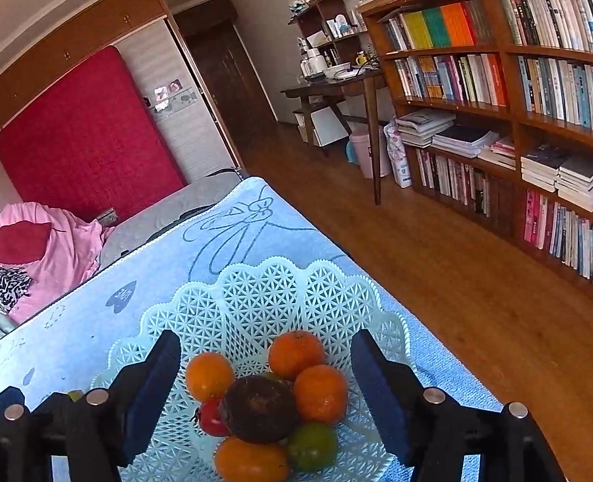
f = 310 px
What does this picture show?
A two-fingered gripper is held over a pale blue lattice basket of fruit on a blue cloth, in a room with bookshelves.
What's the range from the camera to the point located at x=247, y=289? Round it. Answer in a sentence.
From the lens, the point located at x=247, y=289 is about 26 centimetres away.
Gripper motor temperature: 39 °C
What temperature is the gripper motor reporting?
The gripper motor is reporting 39 °C.
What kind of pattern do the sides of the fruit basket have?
An openwork lattice pattern
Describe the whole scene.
In front, a light blue basket of mixed fruit sits on a blue patterned cloth, with dark gripper fingers on either side. Behind it on the left are a large red padded panel and some pink fabric. On the right, a wooden floor leads to bookshelves full of books and a cluttered desk.
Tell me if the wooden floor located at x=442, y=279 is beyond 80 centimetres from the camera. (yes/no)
Yes
